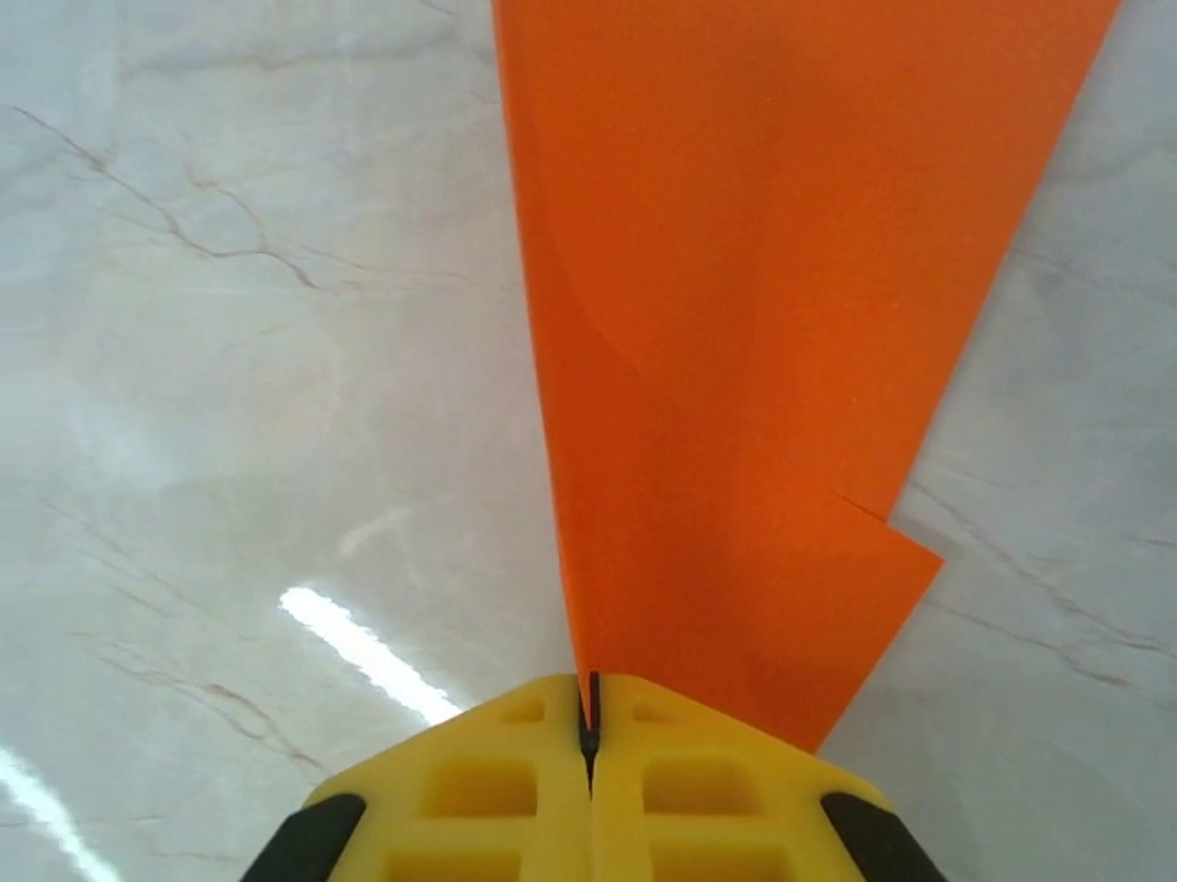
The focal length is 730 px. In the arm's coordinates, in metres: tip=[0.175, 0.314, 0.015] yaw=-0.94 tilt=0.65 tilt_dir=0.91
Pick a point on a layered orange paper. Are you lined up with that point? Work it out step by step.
Layered orange paper: pixel (775, 192)
Where the gripper would land, going straight down: (602, 704)
Error right in the image ≈ 0.027 m
Error up in the image ≈ 0.071 m
Image right, in the arm's axes = (cos(yaw), sin(yaw)) = (cos(-0.94), sin(-0.94)) = (0.590, -0.808)
Image up, in the arm's axes = (-sin(yaw), cos(yaw)) = (0.808, 0.590)
Move = error right × image right + error up × image up = 0.027 × (0.590, -0.808) + 0.071 × (0.808, 0.590) = (0.073, 0.020) m
New position = tip + move = (0.175, 0.314) + (0.073, 0.020) = (0.248, 0.334) m
Distance to move = √(0.073² + 0.020²) = 0.076 m
Lined up (within 0.02 m)? 0.076 ≥ 0.02, so no
